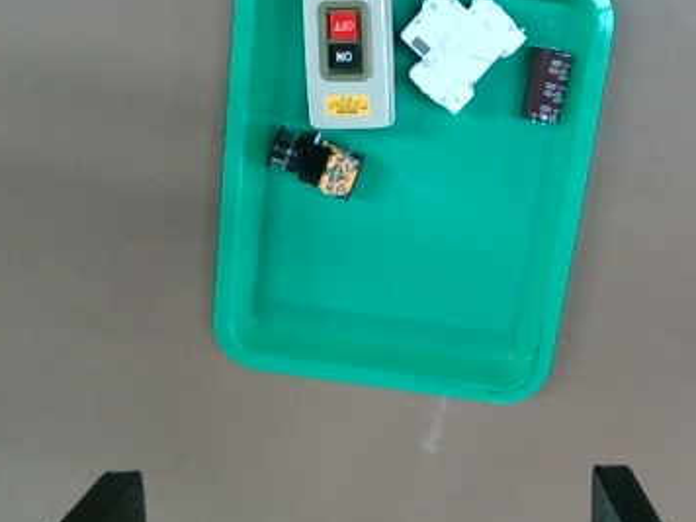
Query: Does the spot at column 128, row 217 lie farther from the camera than the spot at column 659, row 65? (Y/N)
Result: Y
Query: Report the depth value at the spot at column 679, row 174. Round it.
Result: 55 cm
Query: At what distance from the camera does the spot at column 102, row 384 appear? Round it.
Result: 68 cm
Query: Range to the spot at column 391, row 300? Round it.
Result: 61 cm
Query: At what distance from the camera does the spot at column 151, row 284 appear? Round it.
Result: 64 cm
Query: What's the distance to the spot at column 153, row 223 from the camera position? Round it.
Result: 62 cm
